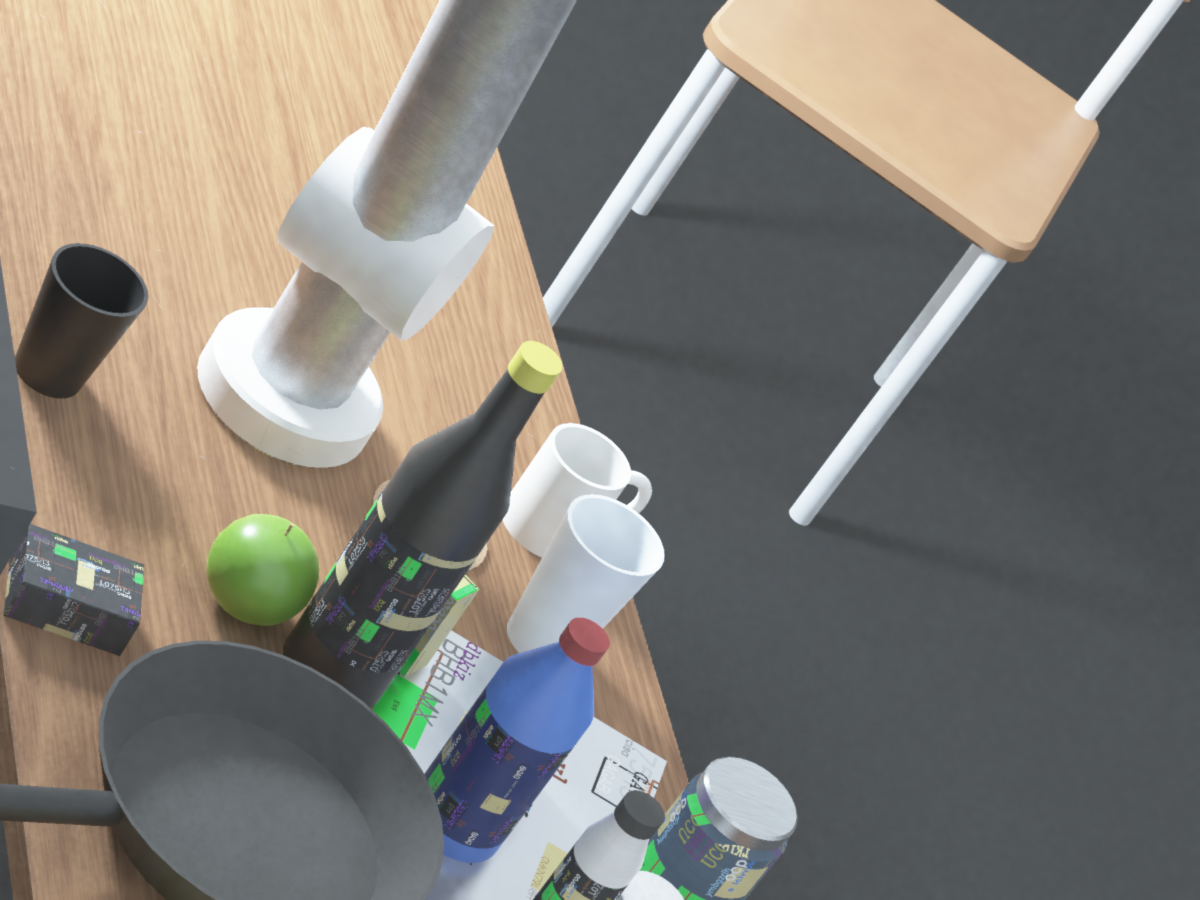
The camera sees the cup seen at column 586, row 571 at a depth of eight feet.
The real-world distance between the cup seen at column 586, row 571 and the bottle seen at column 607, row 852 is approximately one foot.
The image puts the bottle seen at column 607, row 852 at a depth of seven feet.
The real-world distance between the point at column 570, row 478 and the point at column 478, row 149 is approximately one foot.
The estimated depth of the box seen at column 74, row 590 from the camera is eight feet.
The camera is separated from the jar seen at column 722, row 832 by eight feet.
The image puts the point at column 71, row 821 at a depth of seven feet.
